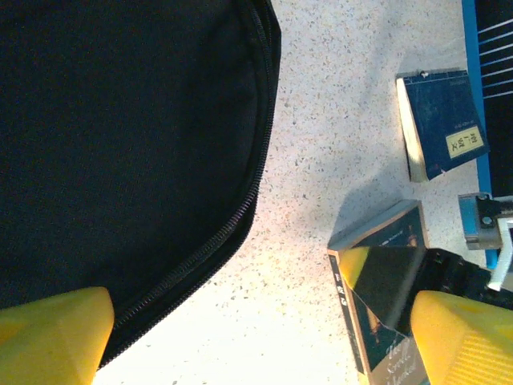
Given that the bag at column 138, row 103 won't move, must the book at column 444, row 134 go left or right to reach it?
[A] right [B] left
[B] left
Does the bag at column 138, row 103 lie farther from the camera than the book, or closer to it?
[A] closer [B] farther
[A] closer
